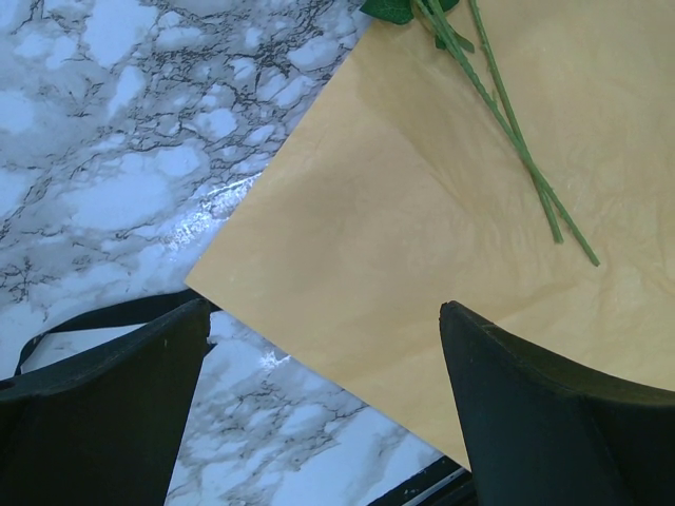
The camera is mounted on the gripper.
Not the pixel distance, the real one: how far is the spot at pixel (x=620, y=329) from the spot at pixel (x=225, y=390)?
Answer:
372 millimeters
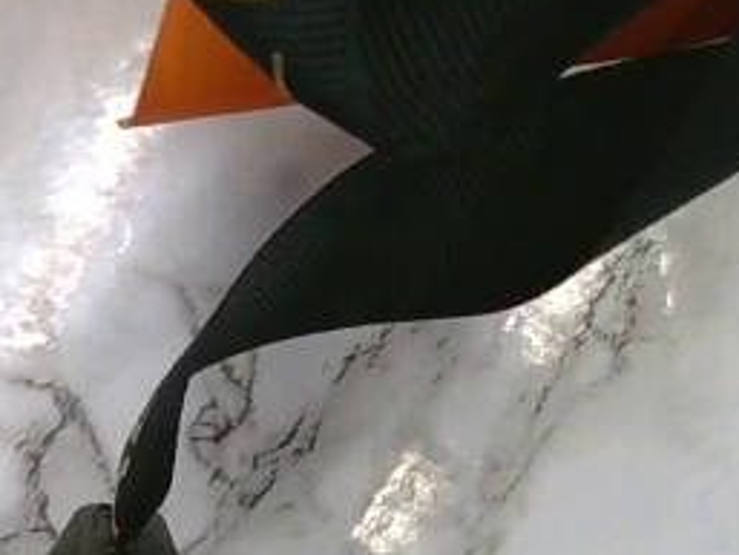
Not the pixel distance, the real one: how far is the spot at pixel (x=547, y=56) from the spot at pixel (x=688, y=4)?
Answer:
25 millimeters
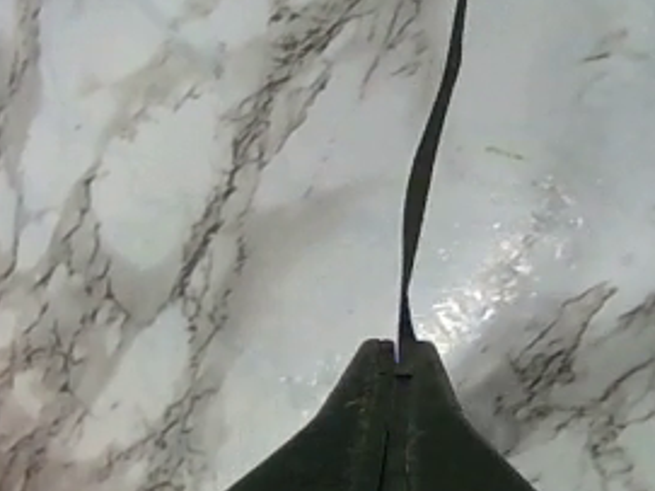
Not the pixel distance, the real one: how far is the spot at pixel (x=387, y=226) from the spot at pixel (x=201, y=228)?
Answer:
67 millimeters
